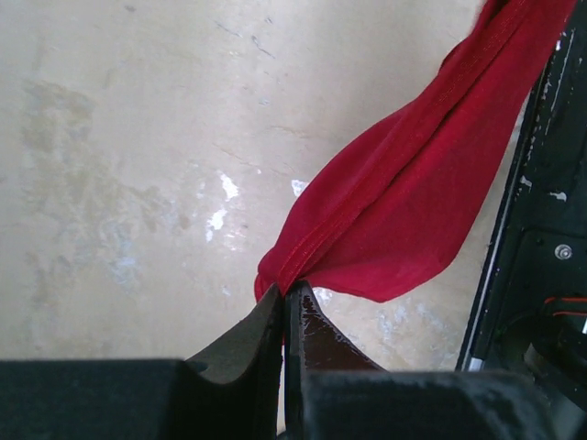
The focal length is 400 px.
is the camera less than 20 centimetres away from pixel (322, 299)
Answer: No
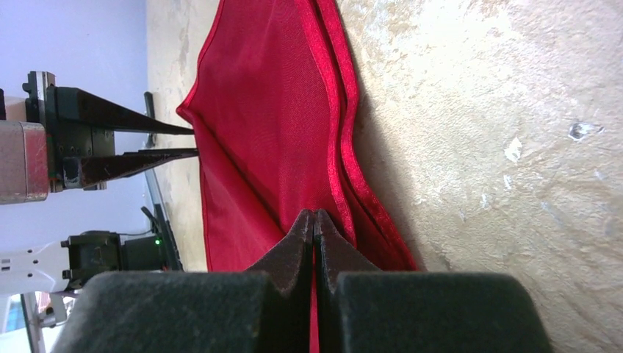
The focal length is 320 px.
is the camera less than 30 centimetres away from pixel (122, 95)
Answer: No
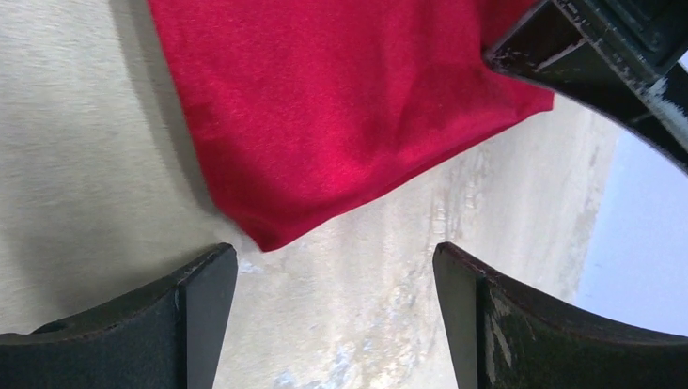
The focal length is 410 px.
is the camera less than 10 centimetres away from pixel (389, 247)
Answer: No
